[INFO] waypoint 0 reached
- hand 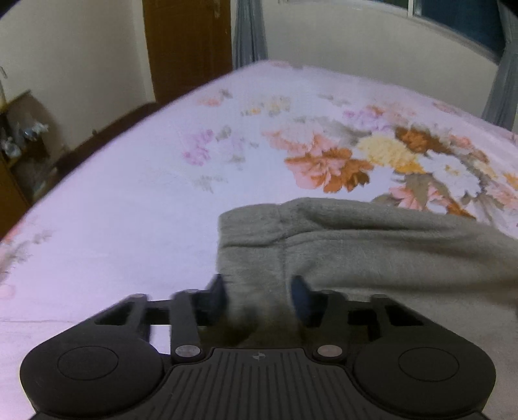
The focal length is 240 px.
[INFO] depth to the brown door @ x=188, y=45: 145.3 cm
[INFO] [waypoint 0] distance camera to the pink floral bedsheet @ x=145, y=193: 25.0 cm
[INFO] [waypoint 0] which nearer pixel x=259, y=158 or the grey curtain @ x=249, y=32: Pixel x=259, y=158
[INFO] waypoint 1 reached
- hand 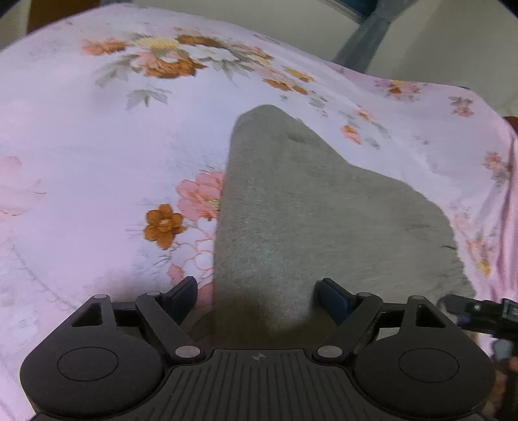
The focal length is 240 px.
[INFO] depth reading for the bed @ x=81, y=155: 16.5 cm
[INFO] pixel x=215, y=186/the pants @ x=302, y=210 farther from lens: Pixel x=215, y=186
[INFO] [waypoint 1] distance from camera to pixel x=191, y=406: 4.0 cm
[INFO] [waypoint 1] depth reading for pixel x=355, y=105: 58.4 cm
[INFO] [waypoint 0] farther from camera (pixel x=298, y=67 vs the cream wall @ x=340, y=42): The cream wall @ x=340, y=42
